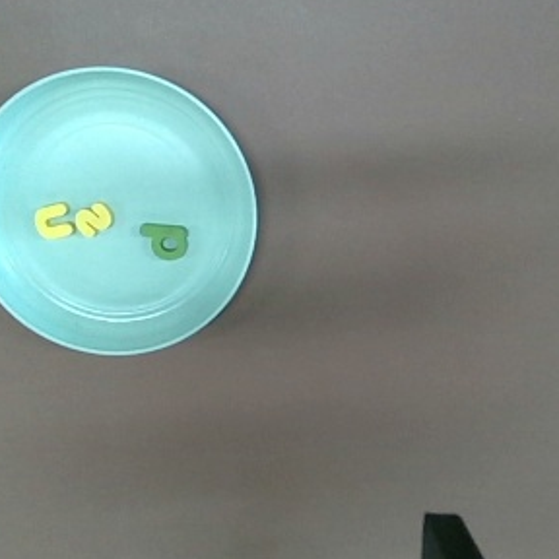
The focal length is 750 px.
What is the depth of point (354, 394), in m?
0.56
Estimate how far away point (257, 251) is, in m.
0.54
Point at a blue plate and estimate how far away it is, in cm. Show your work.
Pixel: (109, 216)
Edges: (108, 68), (108, 354)
Size in pixels = 354 − 68 = 286 px
True size ≈ 19.8 cm
Depth = focal length × true size ÷ size in pixels = 750 × 19.8 ÷ 286 = 51.9 cm
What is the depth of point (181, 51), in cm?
50.2
